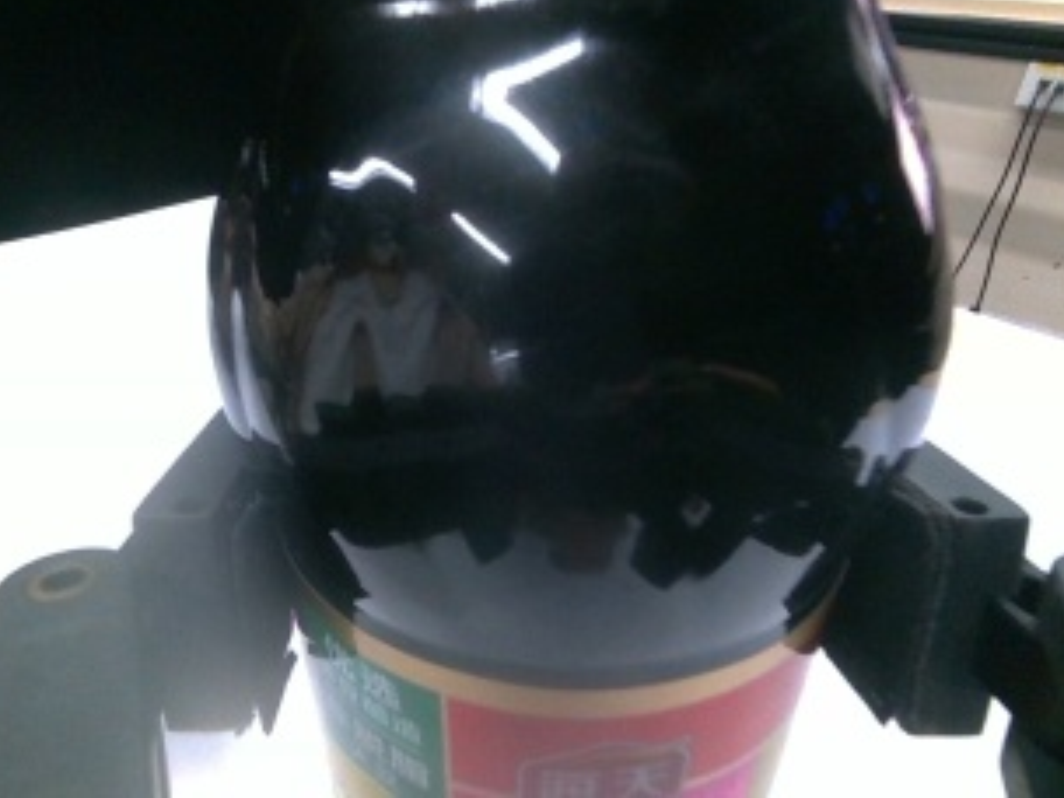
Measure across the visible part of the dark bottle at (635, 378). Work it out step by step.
Real size ≈ 5.9 cm
Endpoints: (222, 378), (932, 378)
Size in pixels = 932 - 222 = 710 px
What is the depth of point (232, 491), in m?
0.076
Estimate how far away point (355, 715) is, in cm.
7.7
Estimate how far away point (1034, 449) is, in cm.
30.4
